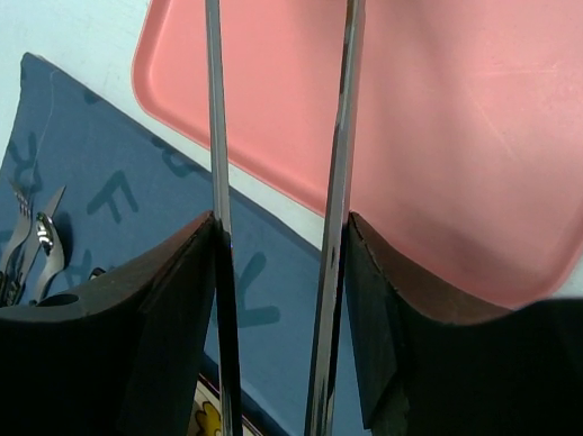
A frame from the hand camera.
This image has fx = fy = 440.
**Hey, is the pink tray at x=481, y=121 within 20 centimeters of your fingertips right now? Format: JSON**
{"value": true}

